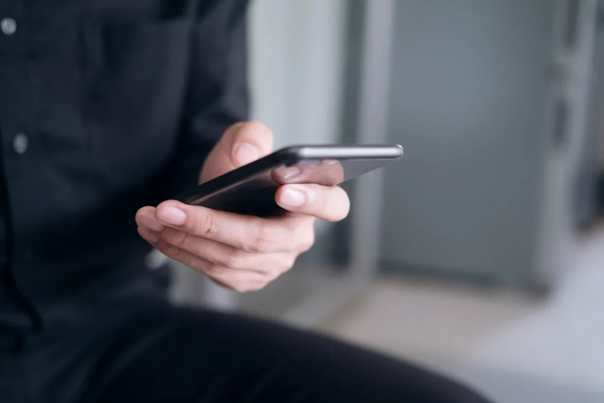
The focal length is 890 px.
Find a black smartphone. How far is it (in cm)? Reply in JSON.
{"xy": [287, 170], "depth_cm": 42.8}
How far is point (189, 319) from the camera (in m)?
0.63
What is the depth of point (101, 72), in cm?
62.7
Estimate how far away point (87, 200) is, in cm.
60.7
